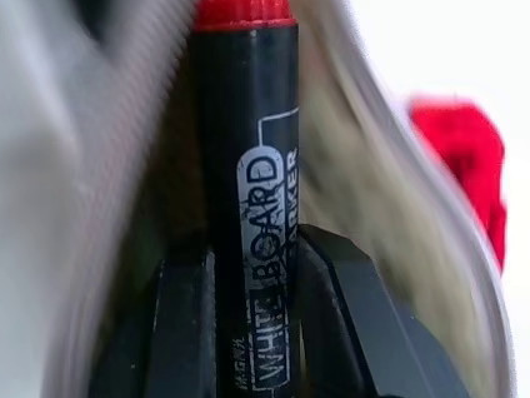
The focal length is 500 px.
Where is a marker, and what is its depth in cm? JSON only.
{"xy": [243, 45], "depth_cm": 7.9}
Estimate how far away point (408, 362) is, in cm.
6.2
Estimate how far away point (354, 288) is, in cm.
7.2
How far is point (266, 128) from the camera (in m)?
0.083
